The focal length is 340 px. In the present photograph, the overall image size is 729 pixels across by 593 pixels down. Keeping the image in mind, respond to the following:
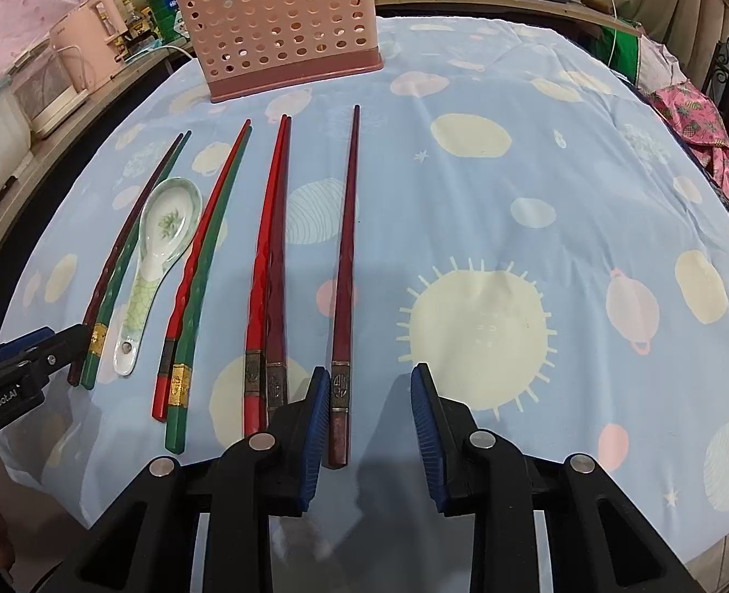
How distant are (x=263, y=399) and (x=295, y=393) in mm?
14

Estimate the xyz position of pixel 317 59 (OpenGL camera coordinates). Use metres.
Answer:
(-0.045, 0.224, -0.261)

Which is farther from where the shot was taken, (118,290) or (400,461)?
(118,290)

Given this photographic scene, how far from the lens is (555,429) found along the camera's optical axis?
10.5 cm

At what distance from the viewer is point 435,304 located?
13.9 cm

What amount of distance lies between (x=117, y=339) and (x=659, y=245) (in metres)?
0.302

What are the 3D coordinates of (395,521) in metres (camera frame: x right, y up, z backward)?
(0.010, -0.077, -0.098)

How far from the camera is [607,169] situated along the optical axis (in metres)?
0.168

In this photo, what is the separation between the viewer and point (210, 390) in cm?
13.2

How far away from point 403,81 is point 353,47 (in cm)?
6.9

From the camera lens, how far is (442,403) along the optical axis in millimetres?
95

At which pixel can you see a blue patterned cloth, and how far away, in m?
[531,173], 0.172 m

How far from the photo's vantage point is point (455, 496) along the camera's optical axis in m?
0.063

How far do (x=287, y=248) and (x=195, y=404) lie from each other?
0.287 feet

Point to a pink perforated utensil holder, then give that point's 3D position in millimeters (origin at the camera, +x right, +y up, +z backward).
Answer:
(281,15), at (-76, 250, -217)

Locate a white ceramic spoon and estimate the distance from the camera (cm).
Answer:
[161, 243], 17.6 cm

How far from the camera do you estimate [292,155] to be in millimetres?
208

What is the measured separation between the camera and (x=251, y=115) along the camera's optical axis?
9.96 inches

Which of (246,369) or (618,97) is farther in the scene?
(618,97)

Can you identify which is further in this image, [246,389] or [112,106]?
[112,106]
